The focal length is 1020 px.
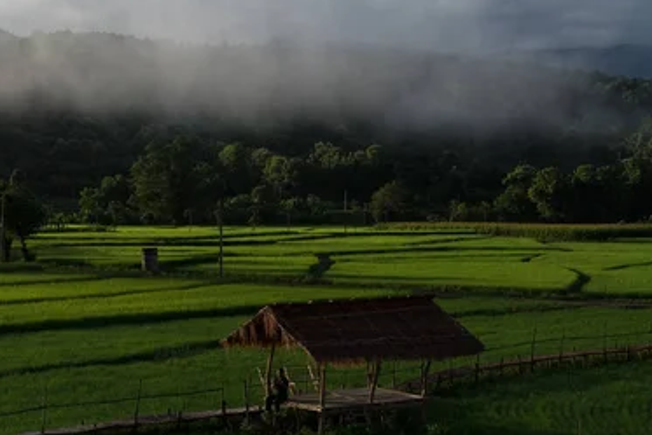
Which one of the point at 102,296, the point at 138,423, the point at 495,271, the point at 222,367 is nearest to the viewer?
the point at 138,423

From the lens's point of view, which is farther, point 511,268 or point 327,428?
point 511,268

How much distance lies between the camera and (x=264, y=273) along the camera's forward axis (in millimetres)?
60351

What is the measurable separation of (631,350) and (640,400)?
6.90 meters

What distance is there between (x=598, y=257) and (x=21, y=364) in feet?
161

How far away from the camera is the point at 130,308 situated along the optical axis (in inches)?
1688

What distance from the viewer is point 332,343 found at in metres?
24.4

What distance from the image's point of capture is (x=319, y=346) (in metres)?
24.1

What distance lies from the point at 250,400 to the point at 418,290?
27.0m

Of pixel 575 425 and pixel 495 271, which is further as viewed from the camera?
pixel 495 271

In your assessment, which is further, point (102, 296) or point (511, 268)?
point (511, 268)

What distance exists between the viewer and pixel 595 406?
26.5 meters

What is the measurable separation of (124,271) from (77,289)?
10171mm

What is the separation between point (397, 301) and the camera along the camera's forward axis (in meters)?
26.8

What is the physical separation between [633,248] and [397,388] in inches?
2144

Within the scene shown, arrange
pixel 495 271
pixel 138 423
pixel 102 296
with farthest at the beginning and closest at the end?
pixel 495 271, pixel 102 296, pixel 138 423

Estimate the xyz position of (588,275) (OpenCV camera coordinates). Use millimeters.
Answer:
(15353, 3383, 59895)

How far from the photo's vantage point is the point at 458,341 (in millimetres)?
26223

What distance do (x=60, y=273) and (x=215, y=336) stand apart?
25.2 meters

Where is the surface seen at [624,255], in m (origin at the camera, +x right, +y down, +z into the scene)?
(20.92, 2.70, 71.61)

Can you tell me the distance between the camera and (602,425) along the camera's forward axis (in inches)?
962

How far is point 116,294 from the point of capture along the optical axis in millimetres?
48925

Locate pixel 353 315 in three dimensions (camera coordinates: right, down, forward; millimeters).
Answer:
(702, 2459, 25675)
